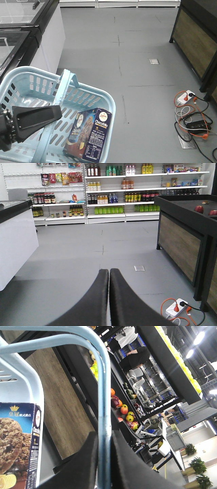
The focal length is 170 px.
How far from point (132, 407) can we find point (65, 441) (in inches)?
33.28

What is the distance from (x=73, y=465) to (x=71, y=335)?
12.0cm

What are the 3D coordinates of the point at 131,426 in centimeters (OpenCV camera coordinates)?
(23.0, 23.0, 143.2)

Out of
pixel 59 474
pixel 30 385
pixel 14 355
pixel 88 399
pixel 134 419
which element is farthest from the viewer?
pixel 134 419

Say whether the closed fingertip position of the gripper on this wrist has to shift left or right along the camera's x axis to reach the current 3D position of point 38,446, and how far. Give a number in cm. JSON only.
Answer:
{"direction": "left", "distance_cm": 9.5}

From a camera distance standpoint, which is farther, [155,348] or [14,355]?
[155,348]

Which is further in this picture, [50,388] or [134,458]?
[50,388]

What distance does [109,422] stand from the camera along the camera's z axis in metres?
0.113

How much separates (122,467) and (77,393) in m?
1.285

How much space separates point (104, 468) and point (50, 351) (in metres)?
1.458

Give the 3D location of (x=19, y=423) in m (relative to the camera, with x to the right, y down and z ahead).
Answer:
(-0.116, 0.032, 0.232)

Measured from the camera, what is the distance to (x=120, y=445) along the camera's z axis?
0.308 ft

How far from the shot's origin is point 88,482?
62 millimetres

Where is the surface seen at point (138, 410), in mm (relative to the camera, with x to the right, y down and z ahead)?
(431, 128, 2145)

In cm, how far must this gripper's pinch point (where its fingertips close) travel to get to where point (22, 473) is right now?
15.2

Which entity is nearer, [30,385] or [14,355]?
[14,355]

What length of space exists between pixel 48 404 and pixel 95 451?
141.7 centimetres

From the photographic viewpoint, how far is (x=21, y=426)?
0.758ft

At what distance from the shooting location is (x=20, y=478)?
8.33 inches

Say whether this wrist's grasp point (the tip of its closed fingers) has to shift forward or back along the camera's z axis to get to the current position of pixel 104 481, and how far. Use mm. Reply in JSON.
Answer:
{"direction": "back", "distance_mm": 25}

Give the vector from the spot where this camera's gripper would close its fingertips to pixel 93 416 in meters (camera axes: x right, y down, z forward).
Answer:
(-0.087, 0.101, 1.182)

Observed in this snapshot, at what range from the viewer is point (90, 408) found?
132.0 cm

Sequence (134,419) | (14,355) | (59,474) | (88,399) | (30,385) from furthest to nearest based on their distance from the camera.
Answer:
(134,419) → (88,399) → (30,385) → (14,355) → (59,474)

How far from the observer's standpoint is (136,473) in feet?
0.222

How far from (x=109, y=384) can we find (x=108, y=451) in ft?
0.147

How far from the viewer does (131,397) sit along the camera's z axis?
232.1 centimetres

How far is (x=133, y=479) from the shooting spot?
0.063 meters
